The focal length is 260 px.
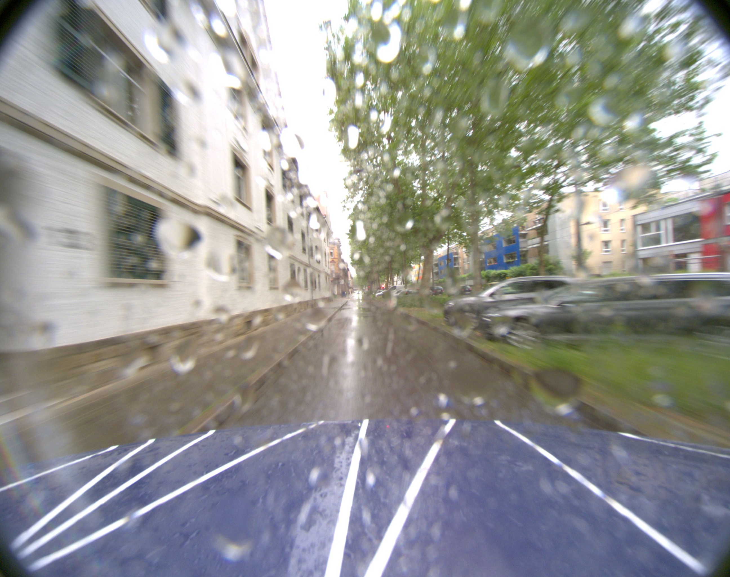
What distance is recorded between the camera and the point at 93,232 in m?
4.06

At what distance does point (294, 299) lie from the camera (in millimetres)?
16346

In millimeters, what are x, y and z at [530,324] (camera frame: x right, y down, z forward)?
(3506, 701, 5472)

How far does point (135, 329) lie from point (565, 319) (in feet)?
27.0

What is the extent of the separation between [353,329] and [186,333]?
19.6ft

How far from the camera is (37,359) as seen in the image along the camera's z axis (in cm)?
337

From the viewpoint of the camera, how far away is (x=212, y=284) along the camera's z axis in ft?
23.3

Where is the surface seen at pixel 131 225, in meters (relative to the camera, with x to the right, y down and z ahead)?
(-4.36, -1.23, 4.76)

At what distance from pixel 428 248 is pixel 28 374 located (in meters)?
18.8

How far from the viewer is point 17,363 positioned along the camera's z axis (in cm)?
332

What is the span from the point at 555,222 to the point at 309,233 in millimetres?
31835

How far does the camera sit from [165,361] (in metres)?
5.38

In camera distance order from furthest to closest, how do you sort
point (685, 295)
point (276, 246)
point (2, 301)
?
point (276, 246), point (685, 295), point (2, 301)

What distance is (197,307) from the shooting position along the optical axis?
6.69 meters

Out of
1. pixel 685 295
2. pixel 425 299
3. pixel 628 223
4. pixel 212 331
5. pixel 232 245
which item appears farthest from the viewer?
pixel 628 223

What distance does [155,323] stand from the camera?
5.27 meters

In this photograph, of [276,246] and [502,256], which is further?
[502,256]

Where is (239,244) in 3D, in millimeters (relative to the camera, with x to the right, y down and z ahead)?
(-4349, -1596, 8793)

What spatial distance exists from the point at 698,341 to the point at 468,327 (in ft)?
14.8

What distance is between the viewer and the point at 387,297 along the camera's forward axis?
96.1 feet

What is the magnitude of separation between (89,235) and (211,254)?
10.3 feet

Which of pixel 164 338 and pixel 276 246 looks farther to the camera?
pixel 276 246

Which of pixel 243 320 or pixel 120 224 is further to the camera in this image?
pixel 243 320
